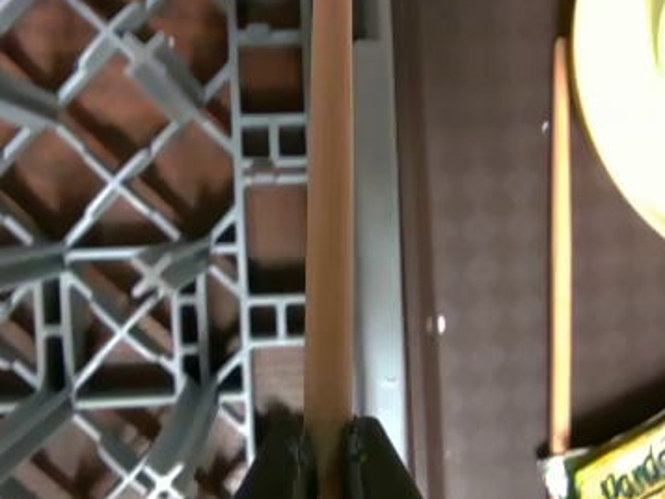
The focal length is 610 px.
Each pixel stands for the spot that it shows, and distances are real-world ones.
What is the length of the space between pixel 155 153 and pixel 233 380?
0.090 m

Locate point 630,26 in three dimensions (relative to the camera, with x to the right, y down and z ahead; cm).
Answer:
(11.7, -8.8, 23.7)

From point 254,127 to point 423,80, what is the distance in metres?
0.069

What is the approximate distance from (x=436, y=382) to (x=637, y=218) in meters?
0.106

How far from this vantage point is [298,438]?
0.086 metres

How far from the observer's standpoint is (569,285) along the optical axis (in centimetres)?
24.6

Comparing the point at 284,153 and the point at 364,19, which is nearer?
the point at 364,19

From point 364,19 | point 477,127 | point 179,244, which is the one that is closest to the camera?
point 364,19

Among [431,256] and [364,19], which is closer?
[364,19]

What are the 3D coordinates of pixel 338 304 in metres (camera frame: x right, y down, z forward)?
(0.001, 0.008, 0.087)

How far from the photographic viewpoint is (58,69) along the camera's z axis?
0.731 feet

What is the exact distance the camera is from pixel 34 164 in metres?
0.222

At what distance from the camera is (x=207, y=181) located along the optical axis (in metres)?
0.229

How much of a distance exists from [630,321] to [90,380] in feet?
0.707

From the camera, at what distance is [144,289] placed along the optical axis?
8.82 inches

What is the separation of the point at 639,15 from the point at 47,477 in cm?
29.3

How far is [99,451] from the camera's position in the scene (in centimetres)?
23.3

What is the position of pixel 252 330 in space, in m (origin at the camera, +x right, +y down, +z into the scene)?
(-0.030, 0.030, 0.226)

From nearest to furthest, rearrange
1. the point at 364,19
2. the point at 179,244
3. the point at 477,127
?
1. the point at 364,19
2. the point at 179,244
3. the point at 477,127

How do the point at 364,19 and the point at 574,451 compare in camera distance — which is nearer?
the point at 364,19

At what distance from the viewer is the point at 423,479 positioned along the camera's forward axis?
0.809ft

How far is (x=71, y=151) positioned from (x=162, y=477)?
0.411 ft

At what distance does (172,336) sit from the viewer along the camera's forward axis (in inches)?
8.83
